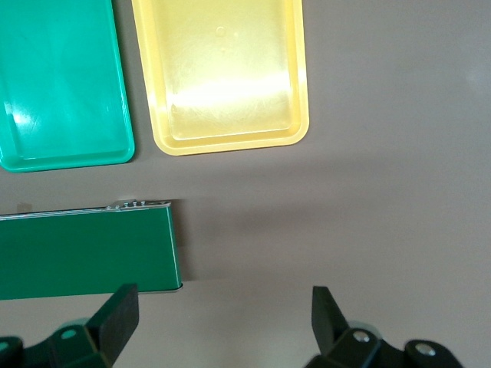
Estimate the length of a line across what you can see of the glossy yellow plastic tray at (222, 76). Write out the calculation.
Physical span ≈ 26.5 cm
Opposite edges: (144, 78), (305, 68)
Apparent span = √((305 - 144)² + (78 - 68)²) = 161 px
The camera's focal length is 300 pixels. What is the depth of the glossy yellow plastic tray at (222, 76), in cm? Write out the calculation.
Depth = focal length × physical span / apparent span = 300 × 26.5 / 161 = 49.4 cm
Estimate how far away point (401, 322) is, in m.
0.598
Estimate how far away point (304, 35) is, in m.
0.491
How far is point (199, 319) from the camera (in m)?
0.610
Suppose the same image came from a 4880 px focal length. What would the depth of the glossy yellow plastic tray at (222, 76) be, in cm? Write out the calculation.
Depth = focal length × physical span / apparent span = 4880 × 26.5 / 161 = 803.2 cm
